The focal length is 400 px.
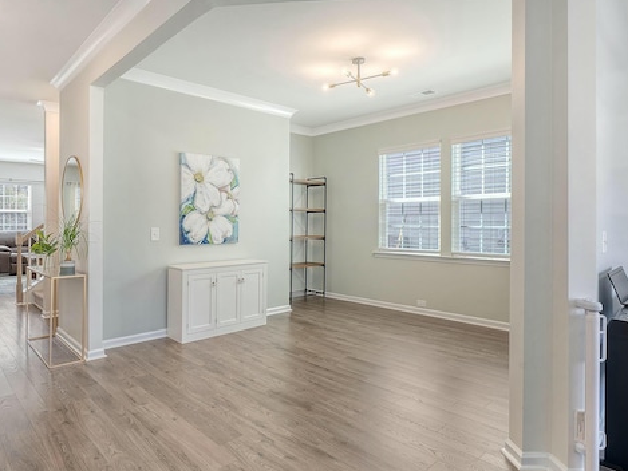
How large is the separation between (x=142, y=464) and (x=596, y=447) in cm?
217

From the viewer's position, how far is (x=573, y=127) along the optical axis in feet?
6.59

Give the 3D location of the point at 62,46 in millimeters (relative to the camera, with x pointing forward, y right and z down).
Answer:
(3242, -2164, -1626)

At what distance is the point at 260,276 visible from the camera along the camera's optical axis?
4.84m

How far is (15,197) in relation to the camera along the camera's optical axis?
9.40 metres

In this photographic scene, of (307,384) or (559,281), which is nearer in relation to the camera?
(559,281)

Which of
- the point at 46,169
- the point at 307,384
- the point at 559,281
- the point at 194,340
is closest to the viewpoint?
the point at 559,281

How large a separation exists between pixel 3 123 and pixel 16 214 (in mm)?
4649

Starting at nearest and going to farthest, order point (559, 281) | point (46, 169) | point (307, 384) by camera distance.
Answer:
point (559, 281)
point (307, 384)
point (46, 169)

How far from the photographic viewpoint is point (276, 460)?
212cm

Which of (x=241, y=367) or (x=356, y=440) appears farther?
(x=241, y=367)

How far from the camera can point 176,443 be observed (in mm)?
2231

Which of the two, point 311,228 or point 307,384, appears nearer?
point 307,384

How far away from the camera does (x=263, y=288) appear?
4844 millimetres

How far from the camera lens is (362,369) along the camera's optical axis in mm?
3450

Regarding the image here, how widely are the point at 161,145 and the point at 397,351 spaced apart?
3.21m

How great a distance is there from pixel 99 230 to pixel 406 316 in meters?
3.84

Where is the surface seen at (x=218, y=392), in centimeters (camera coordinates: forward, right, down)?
(291, -70, 115)

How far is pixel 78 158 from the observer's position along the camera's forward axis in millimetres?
3681

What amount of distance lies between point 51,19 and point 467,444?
13.1 ft

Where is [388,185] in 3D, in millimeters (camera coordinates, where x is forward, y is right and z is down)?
(5888, 1067, -731)

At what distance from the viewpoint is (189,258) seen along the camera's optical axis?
4.49 metres

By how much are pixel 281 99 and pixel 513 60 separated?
3323 millimetres
